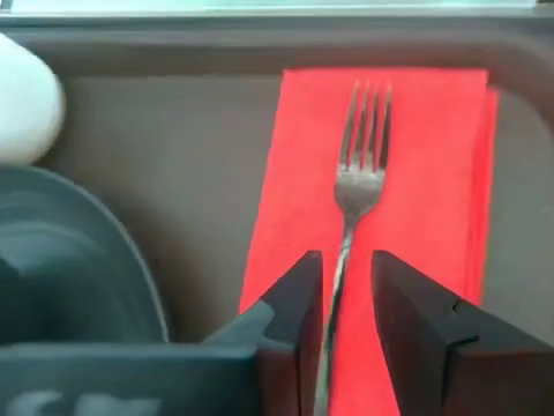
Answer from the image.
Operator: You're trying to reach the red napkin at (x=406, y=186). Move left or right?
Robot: That's right.
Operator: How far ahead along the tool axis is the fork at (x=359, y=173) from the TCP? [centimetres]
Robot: The fork at (x=359, y=173): 8.8 centimetres.
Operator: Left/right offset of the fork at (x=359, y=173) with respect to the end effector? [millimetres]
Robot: Roughly 12 millimetres right for the fork at (x=359, y=173).
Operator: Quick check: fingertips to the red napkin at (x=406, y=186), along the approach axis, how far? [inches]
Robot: Around 3.1 inches forward.
